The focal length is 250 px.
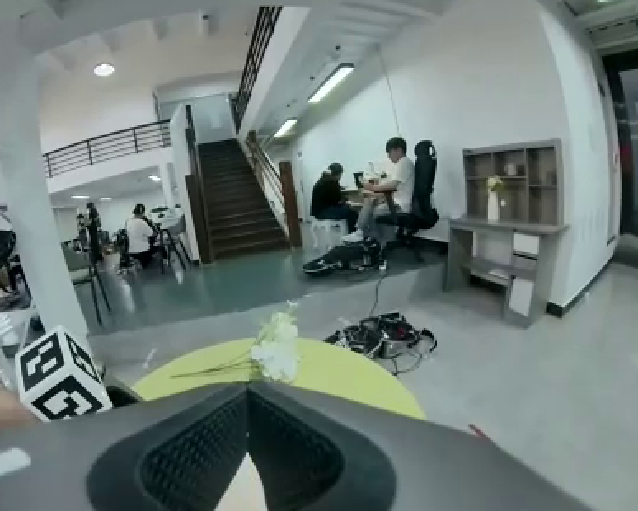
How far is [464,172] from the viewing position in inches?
87.96

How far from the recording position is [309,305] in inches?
76.18

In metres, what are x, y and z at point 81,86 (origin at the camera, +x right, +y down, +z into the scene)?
(-5.494, -4.376, 3.608)

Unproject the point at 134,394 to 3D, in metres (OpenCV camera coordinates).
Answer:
(-0.242, 0.197, 0.250)

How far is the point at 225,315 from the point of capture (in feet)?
5.570

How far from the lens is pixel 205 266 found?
3.018 metres

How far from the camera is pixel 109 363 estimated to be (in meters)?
1.414

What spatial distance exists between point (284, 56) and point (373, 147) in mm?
1695

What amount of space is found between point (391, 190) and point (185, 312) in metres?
2.203

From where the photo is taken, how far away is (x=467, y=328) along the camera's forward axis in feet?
5.928

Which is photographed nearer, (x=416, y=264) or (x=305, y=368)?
(x=305, y=368)

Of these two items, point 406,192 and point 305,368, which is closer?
point 305,368

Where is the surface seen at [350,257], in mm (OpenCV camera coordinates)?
(286, 22, 2318)

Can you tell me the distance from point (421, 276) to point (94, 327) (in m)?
2.908

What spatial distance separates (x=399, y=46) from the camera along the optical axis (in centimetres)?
242.6

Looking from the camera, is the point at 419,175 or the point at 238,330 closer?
the point at 238,330

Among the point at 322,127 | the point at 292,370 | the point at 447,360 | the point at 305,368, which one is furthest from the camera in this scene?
the point at 322,127

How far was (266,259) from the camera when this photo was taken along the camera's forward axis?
3.085 metres

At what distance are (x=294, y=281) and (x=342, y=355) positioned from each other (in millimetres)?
1718

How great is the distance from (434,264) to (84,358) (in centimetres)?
257.8

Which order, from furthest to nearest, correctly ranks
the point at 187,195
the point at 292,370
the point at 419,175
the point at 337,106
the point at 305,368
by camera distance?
the point at 337,106 → the point at 187,195 → the point at 419,175 → the point at 305,368 → the point at 292,370

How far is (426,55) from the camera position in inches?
86.44

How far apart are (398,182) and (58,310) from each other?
10.234ft
